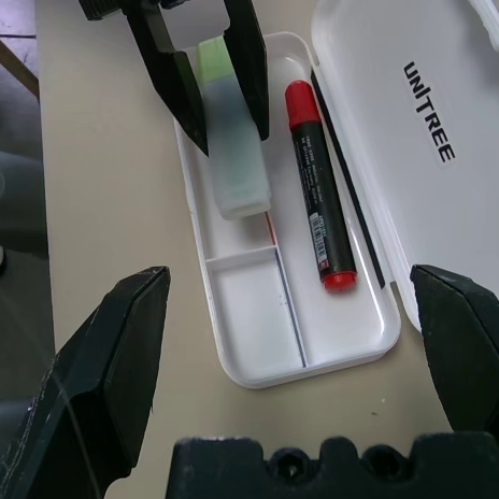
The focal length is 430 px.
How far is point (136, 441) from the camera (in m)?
0.094
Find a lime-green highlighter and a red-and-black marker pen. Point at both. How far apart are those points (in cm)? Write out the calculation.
Lime-green highlighter: pixel (237, 161), depth ≈ 20.2 cm
Red-and-black marker pen: pixel (334, 260), depth ≈ 20.6 cm
Difference across the image ≈ 6.7 cm
Depth difference = 20.6 - 20.2 = 0.4 cm
Distance = sqrt(difference across the image^2 + depth difference^2) = sqrt(6.7^2 + 0.4^2) = 6.7 cm
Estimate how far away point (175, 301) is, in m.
0.219
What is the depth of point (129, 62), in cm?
26.9
